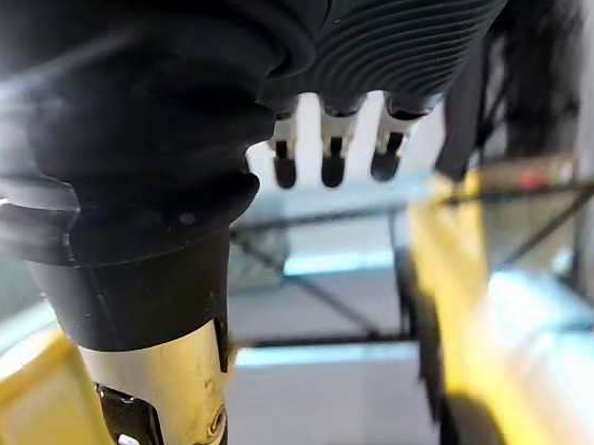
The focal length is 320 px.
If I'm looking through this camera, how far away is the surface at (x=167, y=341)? roughly 8.7 cm
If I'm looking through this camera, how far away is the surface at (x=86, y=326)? roughly 7.8 cm
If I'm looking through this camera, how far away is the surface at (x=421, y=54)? roughly 8.6 cm
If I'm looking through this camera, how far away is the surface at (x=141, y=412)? roughly 9.4 cm
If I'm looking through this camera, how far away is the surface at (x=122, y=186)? roughly 5.6 cm
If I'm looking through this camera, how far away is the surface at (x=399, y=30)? roughly 7.6 cm
